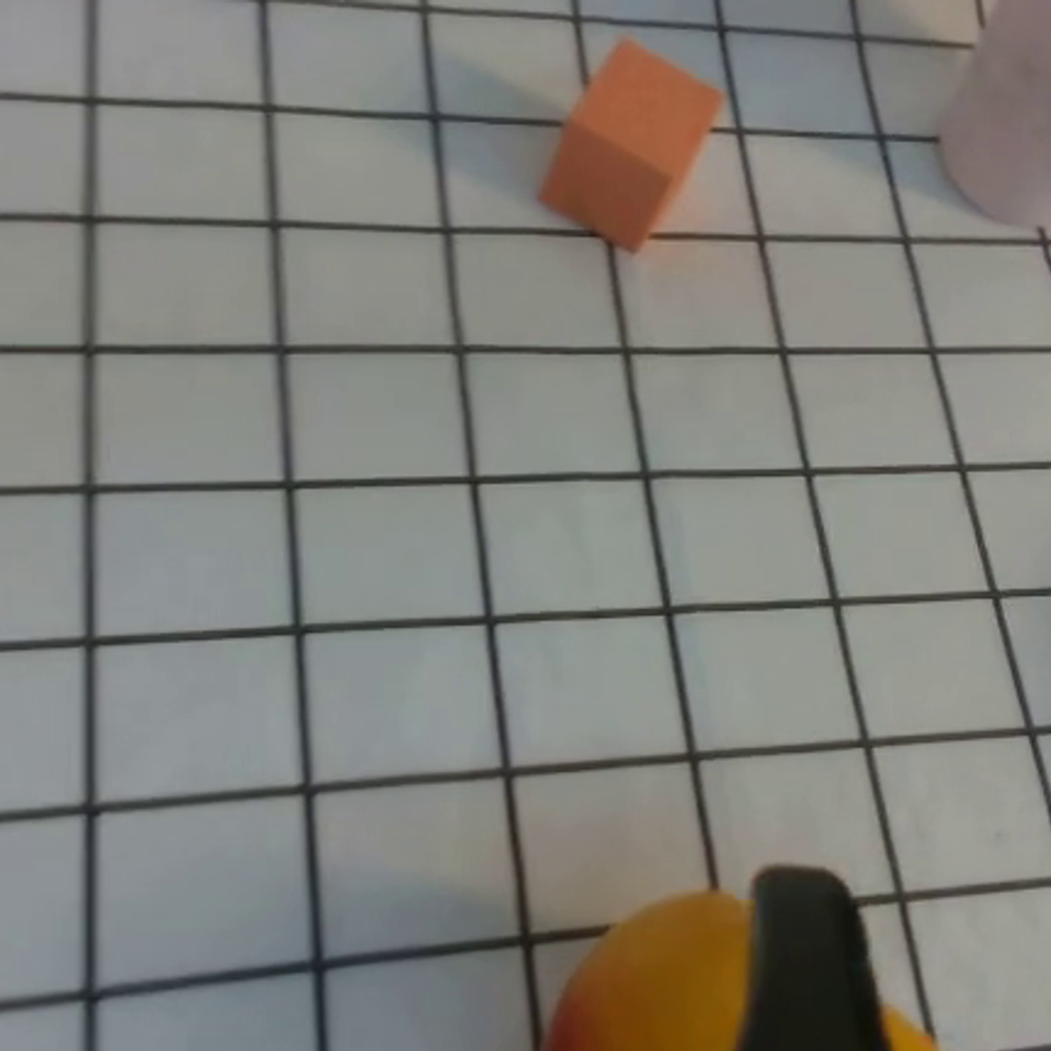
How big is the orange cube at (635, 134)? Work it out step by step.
True size ≈ 5.4 cm
Endpoints: (583, 224), (676, 66)
Size in pixels = √((676 - 583)² + (224 - 66)²) = 183 px
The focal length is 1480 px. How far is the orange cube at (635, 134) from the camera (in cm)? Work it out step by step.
Depth = focal length · true size / size in pixels = 1480 · 5.4 / 183 = 43.7 cm
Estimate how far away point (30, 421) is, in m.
0.394
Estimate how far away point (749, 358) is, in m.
0.461
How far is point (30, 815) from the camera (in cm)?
35.0
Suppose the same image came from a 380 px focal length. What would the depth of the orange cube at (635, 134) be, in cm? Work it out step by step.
Depth = focal length · true size / size in pixels = 380 · 5.4 / 183 = 11.2 cm
